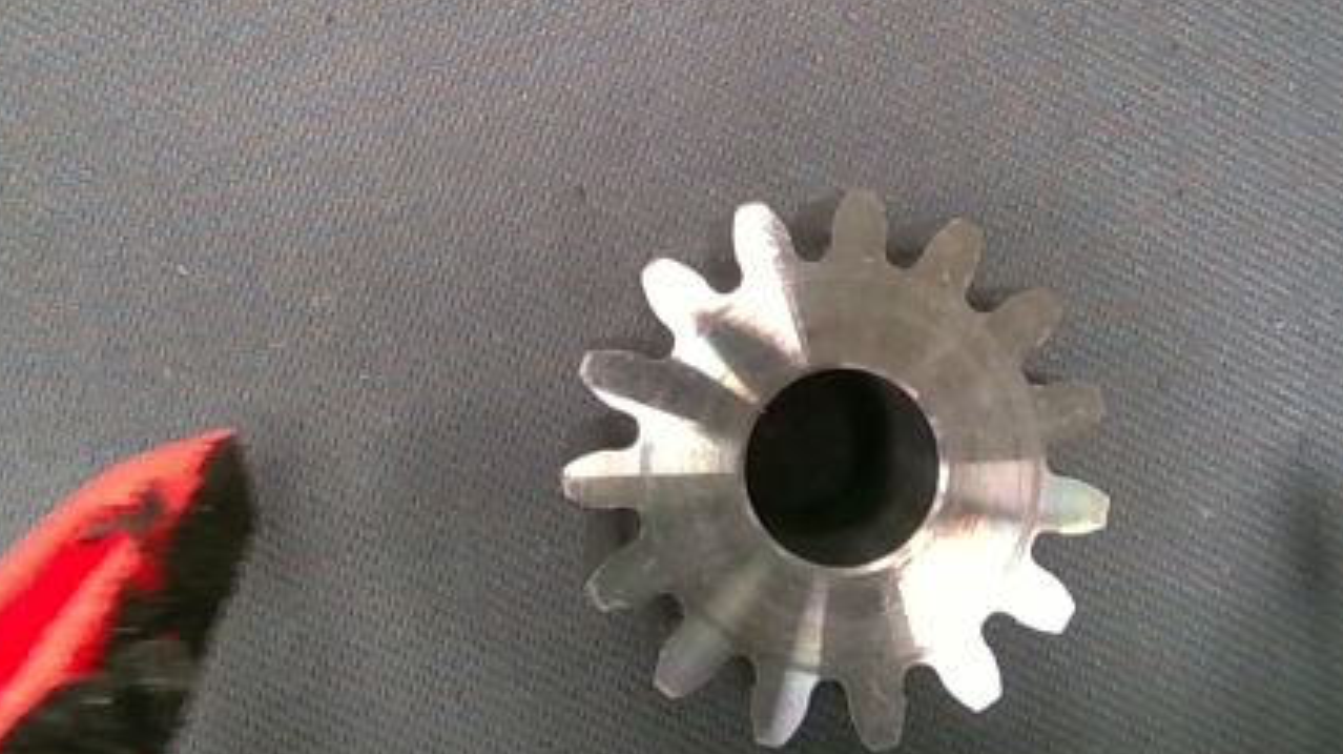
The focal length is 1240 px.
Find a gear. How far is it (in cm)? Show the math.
Location: (814, 550)
Edge pixels: (562, 480), (1044, 464)
Apparent size = √((1044 - 562)² + (480 - 464)²) = 482 px
Physical size ≈ 3.9 cm
Depth = focal length × physical size / apparent size = 1240 × 3.9 / 482 = 10.0 cm
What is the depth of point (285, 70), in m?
0.120
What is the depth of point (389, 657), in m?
0.117
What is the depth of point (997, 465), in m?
0.098
